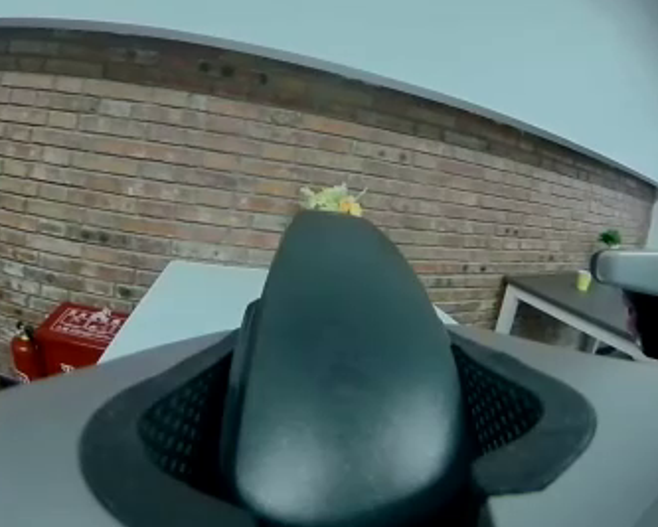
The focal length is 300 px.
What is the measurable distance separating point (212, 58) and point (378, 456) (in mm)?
997

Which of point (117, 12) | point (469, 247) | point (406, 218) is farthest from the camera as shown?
point (469, 247)

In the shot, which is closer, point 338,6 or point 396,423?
point 396,423

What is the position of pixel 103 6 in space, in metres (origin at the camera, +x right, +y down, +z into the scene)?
(-0.623, -0.636, 0.489)

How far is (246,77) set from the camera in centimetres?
77.3

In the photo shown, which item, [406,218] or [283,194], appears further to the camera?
[406,218]

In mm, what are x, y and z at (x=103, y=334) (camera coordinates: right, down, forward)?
(-657, 241, 788)

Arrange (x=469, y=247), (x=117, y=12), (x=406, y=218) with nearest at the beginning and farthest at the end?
(x=117, y=12) < (x=406, y=218) < (x=469, y=247)

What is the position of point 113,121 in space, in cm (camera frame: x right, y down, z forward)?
(-66.1, -39.2, 71.7)

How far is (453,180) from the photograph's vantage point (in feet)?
3.515

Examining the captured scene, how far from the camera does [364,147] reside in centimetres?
94.2

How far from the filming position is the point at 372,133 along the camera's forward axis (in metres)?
0.932

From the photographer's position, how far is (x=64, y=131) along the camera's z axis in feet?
2.238

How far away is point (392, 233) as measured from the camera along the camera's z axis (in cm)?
107.1

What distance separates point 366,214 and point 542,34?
3.559 ft

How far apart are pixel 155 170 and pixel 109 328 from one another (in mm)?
503

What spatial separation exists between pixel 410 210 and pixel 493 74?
1.952ft

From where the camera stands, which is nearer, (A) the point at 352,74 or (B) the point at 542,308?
(A) the point at 352,74

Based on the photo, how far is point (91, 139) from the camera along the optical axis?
2.351 feet

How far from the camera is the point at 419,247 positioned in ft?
3.679

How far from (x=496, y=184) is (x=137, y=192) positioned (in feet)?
4.441

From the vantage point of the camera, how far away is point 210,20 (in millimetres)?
582

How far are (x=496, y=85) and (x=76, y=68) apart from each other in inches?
56.39
